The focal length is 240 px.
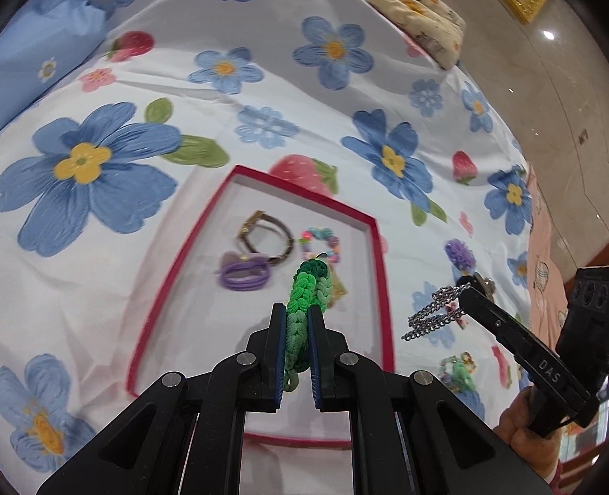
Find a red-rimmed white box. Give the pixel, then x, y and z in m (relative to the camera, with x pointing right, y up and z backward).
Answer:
(180, 262), at (-0.106, -0.013, -0.190)

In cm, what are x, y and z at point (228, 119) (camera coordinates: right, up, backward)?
(-12.8, 21.9, -36.2)

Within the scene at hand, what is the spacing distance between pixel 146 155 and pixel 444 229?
58.3 cm

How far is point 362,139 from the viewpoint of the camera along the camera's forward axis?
49.8 centimetres

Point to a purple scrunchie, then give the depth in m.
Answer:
(458, 254), 0.439 m

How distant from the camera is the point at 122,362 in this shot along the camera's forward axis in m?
0.13

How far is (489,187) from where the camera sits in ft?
2.02

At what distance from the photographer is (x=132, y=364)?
114 mm

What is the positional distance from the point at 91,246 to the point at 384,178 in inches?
19.56

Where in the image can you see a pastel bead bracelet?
[320,242]

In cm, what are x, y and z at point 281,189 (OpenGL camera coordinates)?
(-3.0, 7.7, -31.9)

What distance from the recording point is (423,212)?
18.73 inches

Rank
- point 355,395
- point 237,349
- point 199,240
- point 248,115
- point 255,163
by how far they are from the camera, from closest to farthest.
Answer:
point 355,395, point 237,349, point 199,240, point 255,163, point 248,115

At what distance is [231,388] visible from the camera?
62 mm

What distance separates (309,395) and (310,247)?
0.17 m

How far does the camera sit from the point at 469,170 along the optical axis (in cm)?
59.2

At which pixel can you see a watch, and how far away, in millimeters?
(267, 236), 272 millimeters

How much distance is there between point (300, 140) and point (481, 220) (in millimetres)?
617

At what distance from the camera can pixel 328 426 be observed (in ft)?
0.55

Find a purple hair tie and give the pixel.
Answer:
(241, 274)

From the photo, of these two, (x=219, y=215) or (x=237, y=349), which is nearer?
(x=237, y=349)

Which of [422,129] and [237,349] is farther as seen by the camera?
[422,129]

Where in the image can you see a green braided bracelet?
(307, 294)
